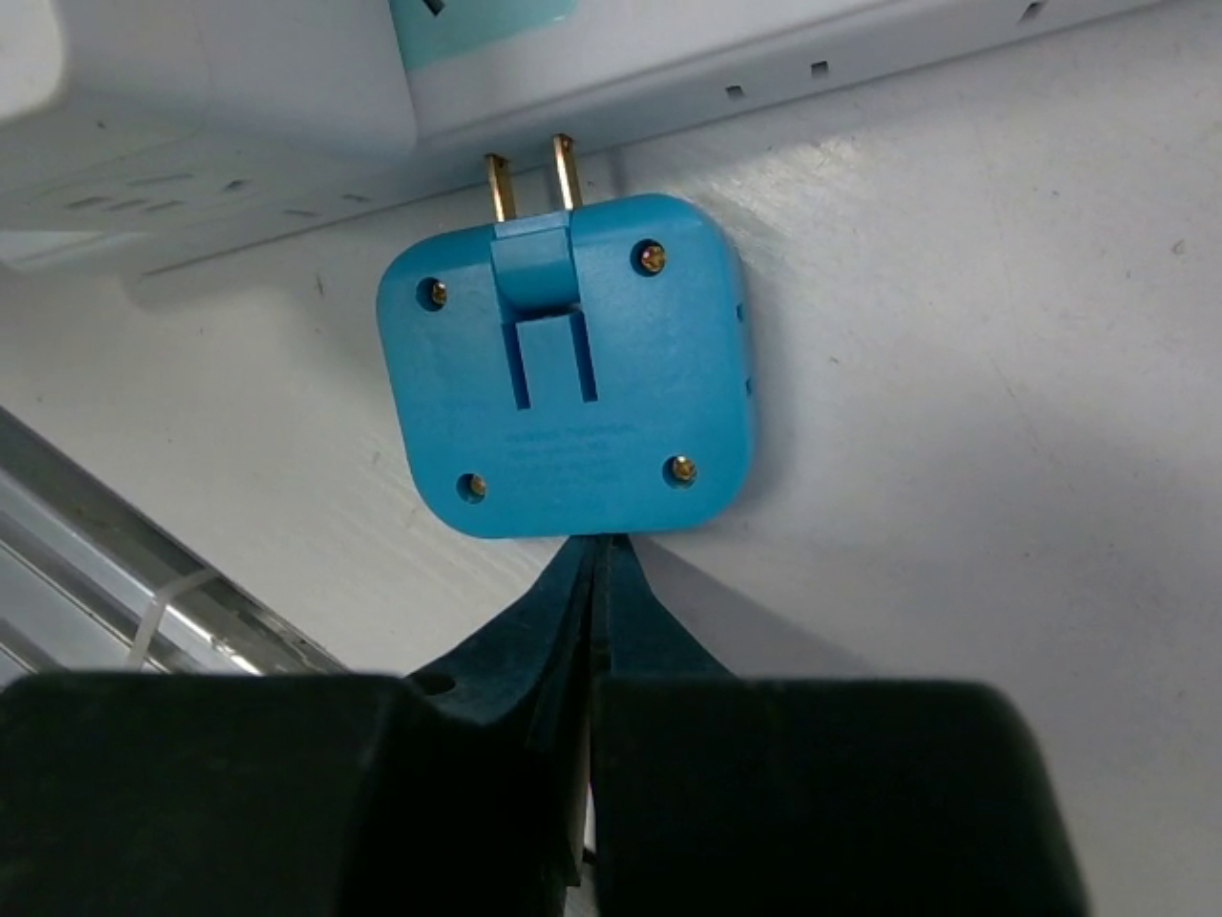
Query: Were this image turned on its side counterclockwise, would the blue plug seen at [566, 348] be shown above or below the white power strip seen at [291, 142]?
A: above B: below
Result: A
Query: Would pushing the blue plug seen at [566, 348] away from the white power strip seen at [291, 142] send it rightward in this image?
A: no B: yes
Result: B
